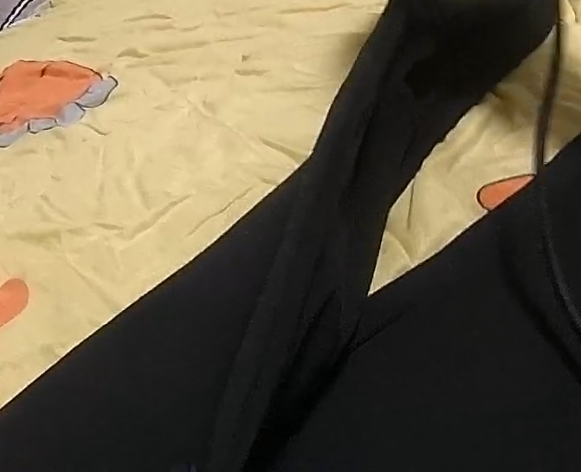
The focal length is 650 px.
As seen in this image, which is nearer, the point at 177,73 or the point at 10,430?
the point at 10,430

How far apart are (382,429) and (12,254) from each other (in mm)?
207

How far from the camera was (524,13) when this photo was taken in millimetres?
333

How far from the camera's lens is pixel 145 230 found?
28.2 cm

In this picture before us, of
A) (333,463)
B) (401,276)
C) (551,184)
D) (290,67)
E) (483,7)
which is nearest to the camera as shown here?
(333,463)

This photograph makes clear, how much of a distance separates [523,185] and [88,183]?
213mm

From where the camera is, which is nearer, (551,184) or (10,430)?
(10,430)

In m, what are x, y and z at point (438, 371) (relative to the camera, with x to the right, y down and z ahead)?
(0.043, 0.038, 0.179)

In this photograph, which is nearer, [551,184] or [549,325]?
[549,325]

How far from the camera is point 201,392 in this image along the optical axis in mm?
174

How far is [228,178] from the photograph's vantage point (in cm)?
30.1

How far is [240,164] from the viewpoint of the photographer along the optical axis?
31.0 cm

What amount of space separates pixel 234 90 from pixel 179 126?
4.4 cm

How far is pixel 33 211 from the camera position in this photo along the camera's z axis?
0.32m

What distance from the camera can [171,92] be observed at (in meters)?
0.39

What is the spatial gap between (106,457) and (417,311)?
0.347 ft

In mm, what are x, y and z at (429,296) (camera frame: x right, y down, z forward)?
(46, 19, 208)

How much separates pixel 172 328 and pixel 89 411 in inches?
1.42

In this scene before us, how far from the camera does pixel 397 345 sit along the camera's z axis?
0.19 meters

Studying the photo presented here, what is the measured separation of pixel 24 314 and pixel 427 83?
8.18 inches

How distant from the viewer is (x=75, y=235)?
292 mm

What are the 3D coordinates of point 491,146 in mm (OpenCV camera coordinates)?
(89, -41, 276)

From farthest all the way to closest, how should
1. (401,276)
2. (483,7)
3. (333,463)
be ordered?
(483,7)
(401,276)
(333,463)
